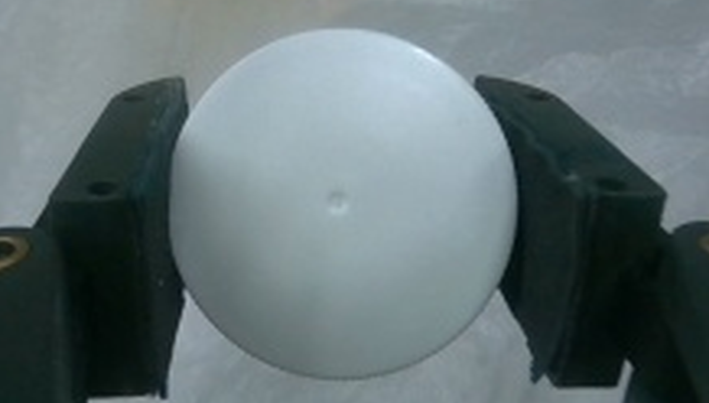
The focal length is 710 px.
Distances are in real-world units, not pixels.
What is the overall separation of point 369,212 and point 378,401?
0.123m

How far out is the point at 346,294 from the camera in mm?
74

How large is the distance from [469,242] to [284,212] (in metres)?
0.019

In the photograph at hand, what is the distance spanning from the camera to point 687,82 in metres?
0.209

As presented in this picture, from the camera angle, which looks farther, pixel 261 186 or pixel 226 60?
pixel 226 60

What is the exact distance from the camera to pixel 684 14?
219mm

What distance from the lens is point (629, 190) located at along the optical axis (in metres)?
0.064

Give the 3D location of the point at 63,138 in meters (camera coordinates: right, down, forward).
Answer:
(-0.107, -0.023, 0.250)

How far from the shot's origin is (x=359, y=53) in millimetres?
76

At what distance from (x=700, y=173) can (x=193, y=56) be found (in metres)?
0.169

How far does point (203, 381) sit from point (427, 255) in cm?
14.1

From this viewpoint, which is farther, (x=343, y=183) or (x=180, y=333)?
(x=180, y=333)

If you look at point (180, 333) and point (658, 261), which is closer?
point (658, 261)

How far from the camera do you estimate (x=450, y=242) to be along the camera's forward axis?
0.241 ft

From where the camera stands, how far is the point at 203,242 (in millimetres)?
77

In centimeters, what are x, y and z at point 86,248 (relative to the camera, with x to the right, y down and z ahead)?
(-2.5, 0.4, 6.5)

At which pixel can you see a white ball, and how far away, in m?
[339,203], 0.074 m

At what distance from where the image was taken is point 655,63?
0.214m
